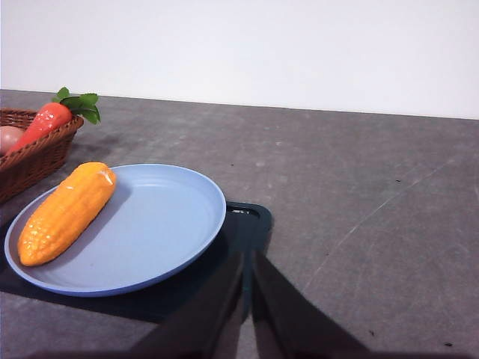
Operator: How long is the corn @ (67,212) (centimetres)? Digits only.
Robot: 12.8
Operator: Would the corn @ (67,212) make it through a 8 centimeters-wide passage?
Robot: yes
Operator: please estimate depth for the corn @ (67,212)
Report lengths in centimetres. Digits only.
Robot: 30.8
